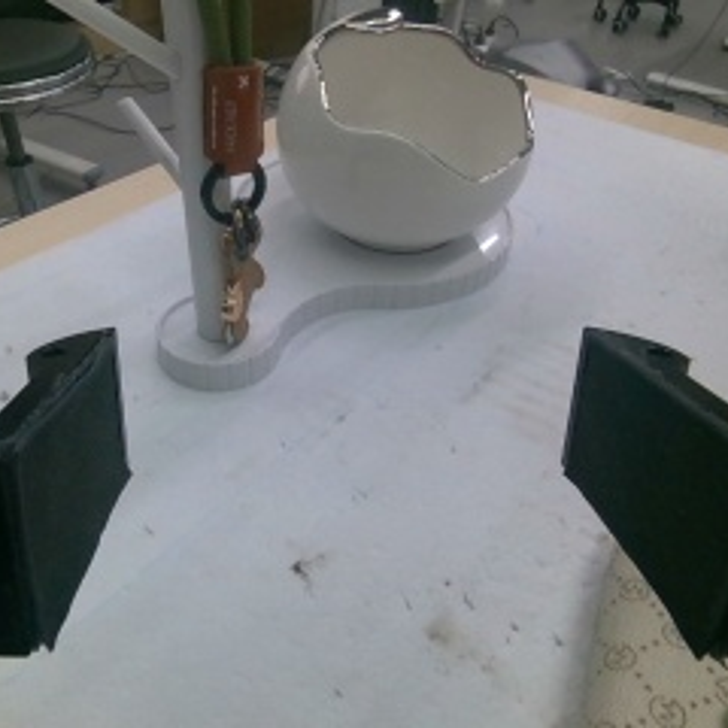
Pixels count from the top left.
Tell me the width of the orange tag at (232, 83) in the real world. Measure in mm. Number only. 20
